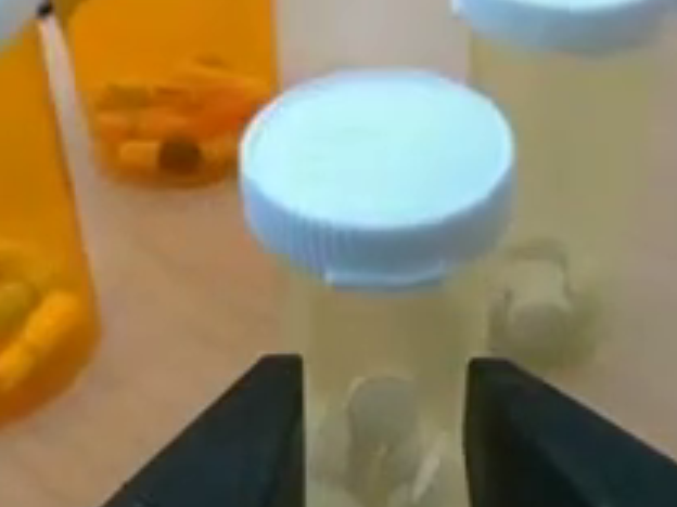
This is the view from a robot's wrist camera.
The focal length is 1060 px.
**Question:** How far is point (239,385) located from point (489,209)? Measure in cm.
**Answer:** 2.9 centimetres

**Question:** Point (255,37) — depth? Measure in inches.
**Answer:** Depth: 7.6 inches.

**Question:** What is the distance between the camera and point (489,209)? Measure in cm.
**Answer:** Point (489,209) sits about 9.8 centimetres away.

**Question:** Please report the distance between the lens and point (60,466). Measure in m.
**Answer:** Estimated at 0.156 metres.

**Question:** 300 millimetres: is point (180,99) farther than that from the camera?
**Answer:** no

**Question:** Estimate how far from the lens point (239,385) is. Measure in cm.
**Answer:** Roughly 9.9 centimetres.

